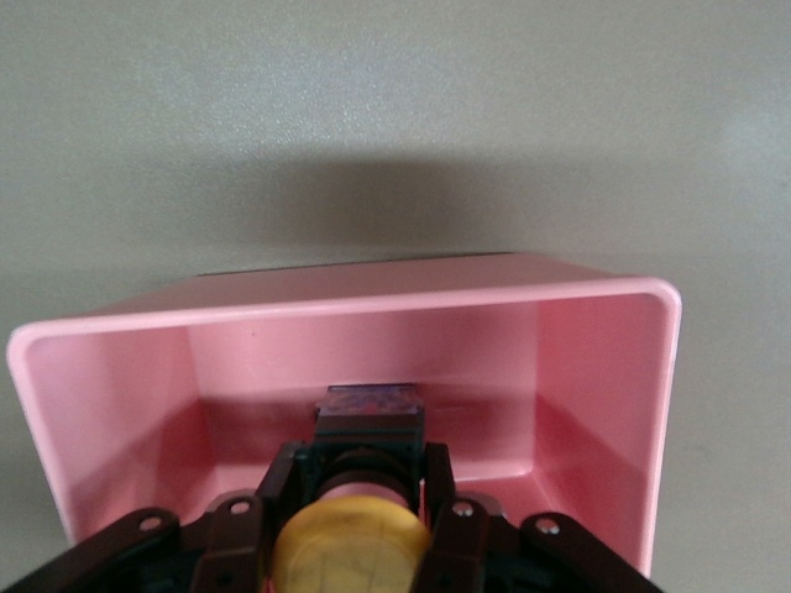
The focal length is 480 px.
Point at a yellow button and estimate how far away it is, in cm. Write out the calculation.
Pixel: (352, 544)
Edge pixels: (276, 544), (428, 544)
Apparent size = 428 − 276 = 152 px
True size ≈ 3.4 cm
Distance = focal length × true size / apparent size = 480 × 3.4 / 152 = 10.7 cm
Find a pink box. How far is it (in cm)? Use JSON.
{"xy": [163, 398], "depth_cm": 15.1}
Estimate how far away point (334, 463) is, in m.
0.133
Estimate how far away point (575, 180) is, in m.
0.167
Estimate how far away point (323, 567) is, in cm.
10.1
